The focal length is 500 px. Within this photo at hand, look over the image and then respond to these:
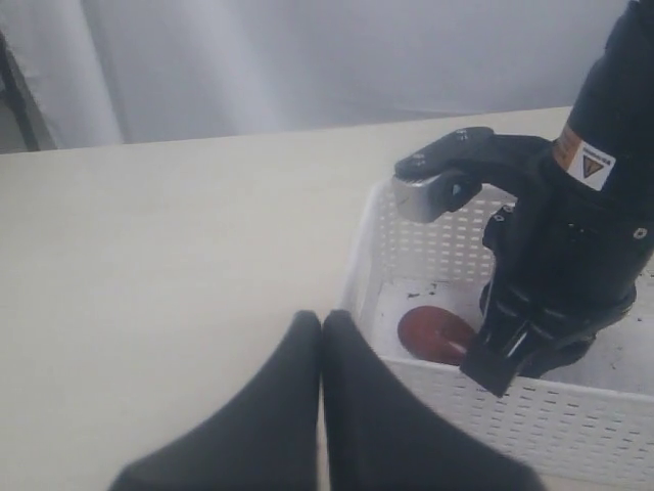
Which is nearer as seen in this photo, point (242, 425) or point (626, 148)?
point (242, 425)

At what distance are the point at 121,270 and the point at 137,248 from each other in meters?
0.033

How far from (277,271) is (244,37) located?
540mm

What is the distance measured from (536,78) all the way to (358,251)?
721mm

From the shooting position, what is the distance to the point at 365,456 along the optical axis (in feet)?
0.191

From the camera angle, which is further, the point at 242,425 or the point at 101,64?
the point at 101,64

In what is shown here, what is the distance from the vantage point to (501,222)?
0.268m

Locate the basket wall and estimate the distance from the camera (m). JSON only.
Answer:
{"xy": [572, 419], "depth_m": 0.241}

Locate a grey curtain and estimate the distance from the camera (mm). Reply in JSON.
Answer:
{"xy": [307, 60], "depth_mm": 864}

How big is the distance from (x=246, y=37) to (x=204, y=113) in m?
0.154

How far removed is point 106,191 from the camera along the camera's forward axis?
22.14 inches

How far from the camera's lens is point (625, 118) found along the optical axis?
19.3 centimetres

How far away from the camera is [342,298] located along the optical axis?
27.0 cm

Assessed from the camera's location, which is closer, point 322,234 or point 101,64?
point 322,234

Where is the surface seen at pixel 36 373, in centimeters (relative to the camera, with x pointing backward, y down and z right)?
(-35.4, 10.5, -20.1)

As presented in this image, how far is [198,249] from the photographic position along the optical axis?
466 mm

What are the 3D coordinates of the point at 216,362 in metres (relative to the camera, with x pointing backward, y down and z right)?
(-0.353, 0.098, -0.076)

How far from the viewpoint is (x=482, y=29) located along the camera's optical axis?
0.838m

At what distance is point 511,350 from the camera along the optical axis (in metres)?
0.234
